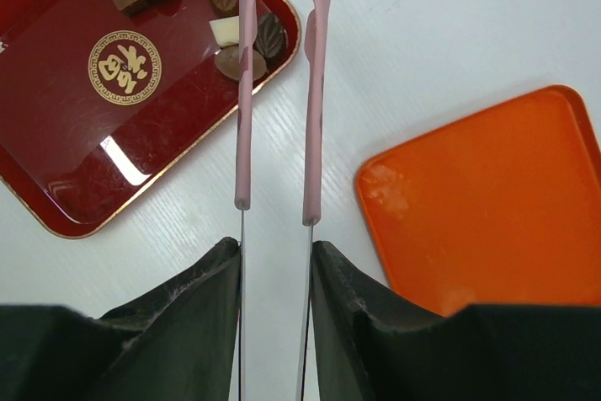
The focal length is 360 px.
Aligning the TCP with the flat orange lid at pixel 500,202 requires a shift to the right.
To grasp the chocolate at pixel 230,63, the jaws have to slide left.
The lateral correction needed for the red tray at pixel 29,143 is to the left.
Along the gripper's pointing direction, the red tray at pixel 29,143 lies ahead of the fingertips by 0.129 m.
